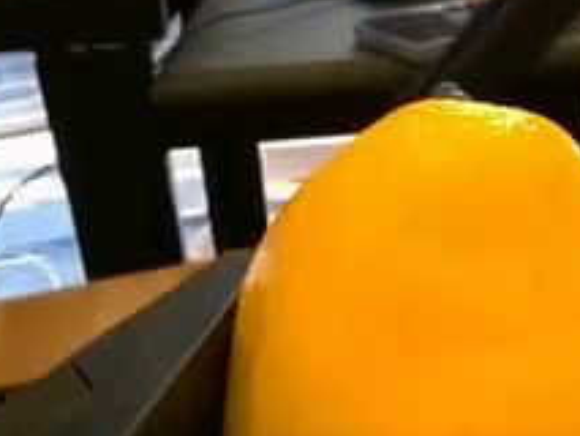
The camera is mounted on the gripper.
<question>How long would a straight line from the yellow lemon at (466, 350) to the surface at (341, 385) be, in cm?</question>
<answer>1.0 cm</answer>
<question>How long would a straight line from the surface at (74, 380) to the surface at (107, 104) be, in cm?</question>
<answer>52.1 cm</answer>
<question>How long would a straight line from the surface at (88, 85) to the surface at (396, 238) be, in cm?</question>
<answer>52.0 cm</answer>
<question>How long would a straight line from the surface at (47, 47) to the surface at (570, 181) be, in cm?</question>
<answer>52.1 cm</answer>
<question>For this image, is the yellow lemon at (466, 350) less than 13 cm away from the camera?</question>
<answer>Yes</answer>
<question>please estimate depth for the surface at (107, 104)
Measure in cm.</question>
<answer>57.7 cm</answer>
